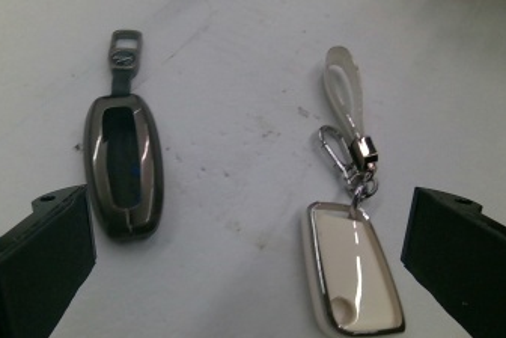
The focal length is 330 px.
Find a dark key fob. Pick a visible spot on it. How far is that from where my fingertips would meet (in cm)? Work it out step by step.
Where the fingertips would meet: pixel (243, 202), depth ≈ 11.4 cm
Dark key fob: pixel (122, 154), depth ≈ 17.4 cm
Ahead = object depth - fingertip depth = 17.4 - 11.4 = 6.0 cm
Right of the fingertips ≈ -5.9 cm
Down from the fingertips ≈ -2.2 cm
Distance = √(ahead² + right² + down²) = √(6.0² + (-5.9)² + (-2.2)²) = 8.7 cm
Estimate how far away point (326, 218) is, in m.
0.173
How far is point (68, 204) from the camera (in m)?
0.082
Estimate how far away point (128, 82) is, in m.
0.208
